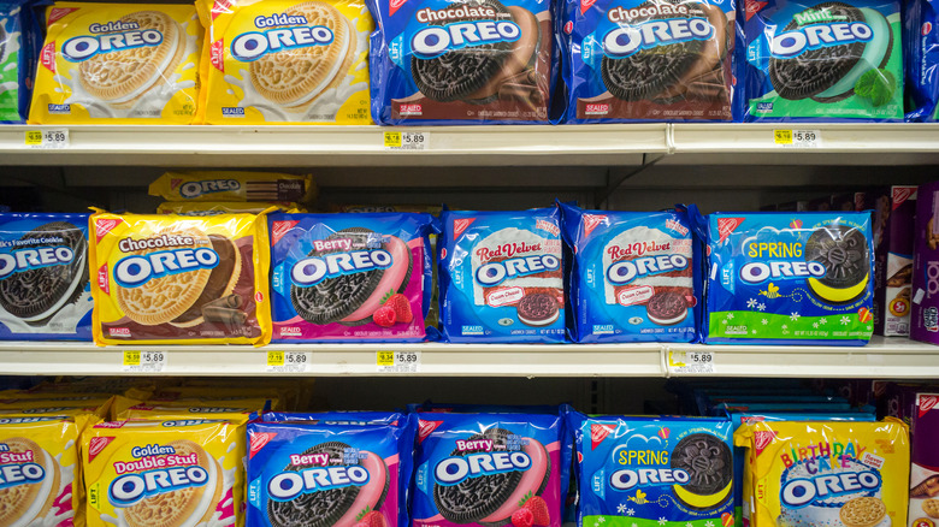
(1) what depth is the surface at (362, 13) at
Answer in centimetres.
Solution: 81.9 centimetres
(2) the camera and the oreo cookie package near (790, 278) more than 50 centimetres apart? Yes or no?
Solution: yes
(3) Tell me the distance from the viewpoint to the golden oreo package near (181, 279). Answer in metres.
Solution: 0.799 metres
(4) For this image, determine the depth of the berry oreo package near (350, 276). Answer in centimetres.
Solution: 81.8 centimetres
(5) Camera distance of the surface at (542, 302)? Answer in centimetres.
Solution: 82.3 centimetres
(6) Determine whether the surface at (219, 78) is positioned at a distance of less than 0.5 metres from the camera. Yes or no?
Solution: no
